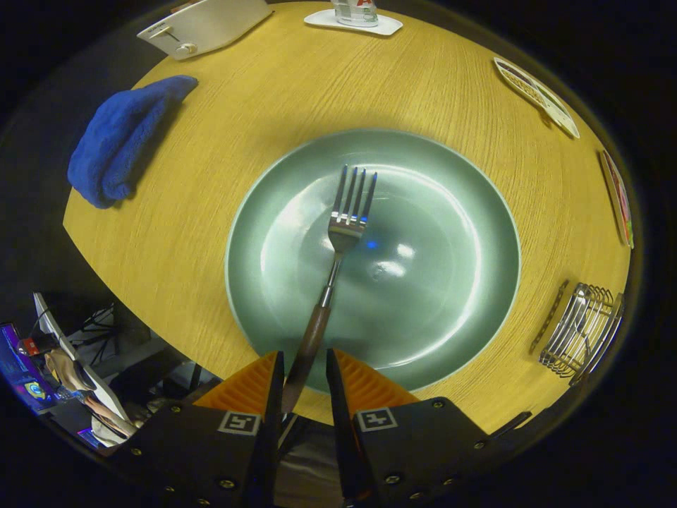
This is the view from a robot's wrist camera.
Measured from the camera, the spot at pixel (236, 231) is 139 mm away.
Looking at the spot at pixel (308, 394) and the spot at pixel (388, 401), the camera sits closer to the spot at pixel (388, 401).
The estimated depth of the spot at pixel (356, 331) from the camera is 159 mm.
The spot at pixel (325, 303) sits 149 mm from the camera.
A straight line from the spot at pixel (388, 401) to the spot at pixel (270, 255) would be 129 mm long.
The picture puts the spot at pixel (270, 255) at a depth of 159 mm.
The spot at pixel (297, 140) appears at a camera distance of 167 mm.
